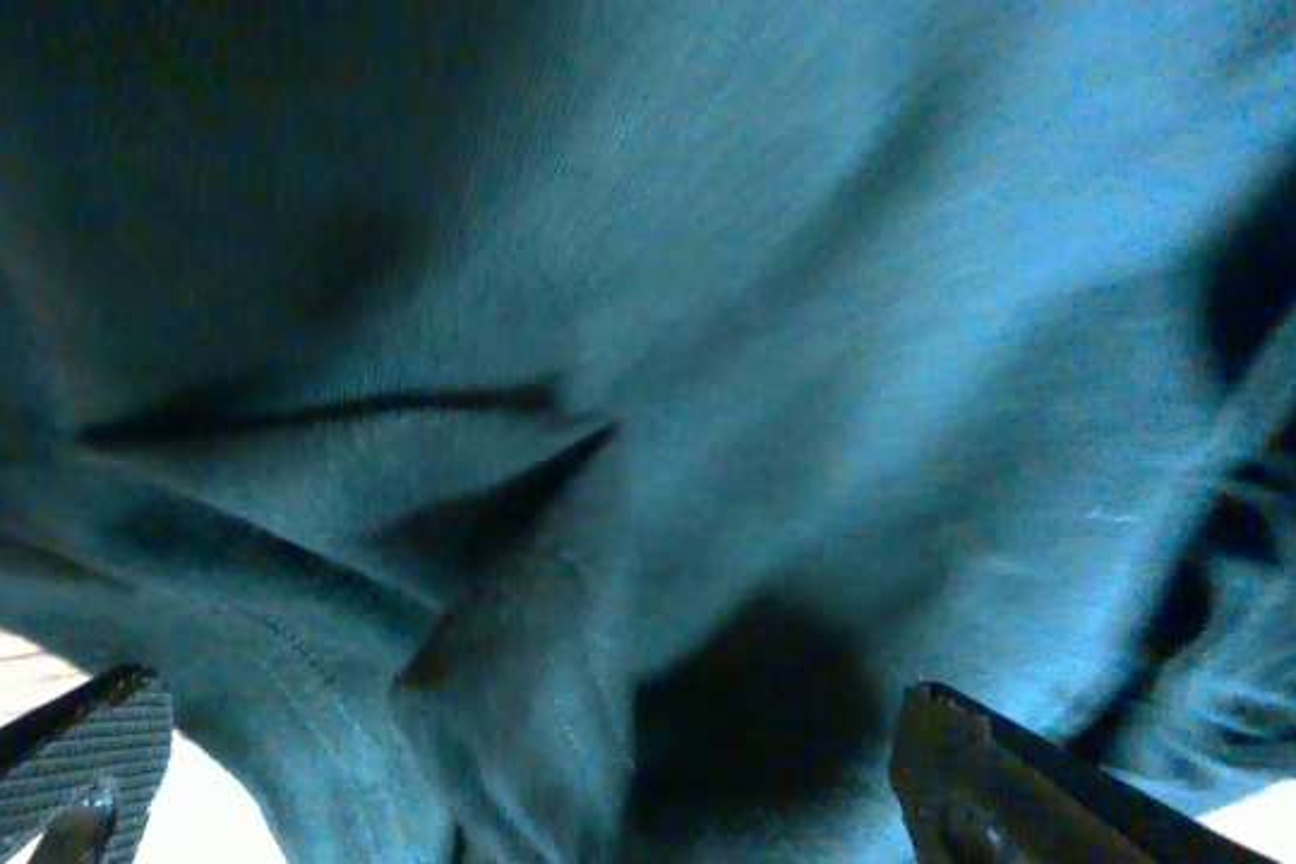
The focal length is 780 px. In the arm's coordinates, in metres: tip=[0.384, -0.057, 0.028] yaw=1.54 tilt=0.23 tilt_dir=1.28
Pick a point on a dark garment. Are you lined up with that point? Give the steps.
Dark garment: pixel (560, 382)
Where the gripper would land: (484, 539)
Offset right in the image ≈ 0.012 m
Offset up in the image ≈ 0.026 m
Image right, in the arm's axes = (cos(yaw), sin(yaw)) = (cos(1.54), sin(1.54)) = (0.031, 1.000)
Image up, in the arm's axes = (-sin(yaw), cos(yaw)) = (-1.000, 0.031)
Move = offset right × image right + offset up × image up = 0.012 × (0.031, 1.000) + 0.026 × (-1.000, 0.031) = (-0.026, 0.013) m
Target = tip + move = (0.384, -0.057) + (-0.026, 0.013) = (0.358, -0.044) m
Length of the move = √((-0.026)² + 0.013²) = 0.029 m
Lined up (within 0.02 m)? 0.029 ≥ 0.02, so no
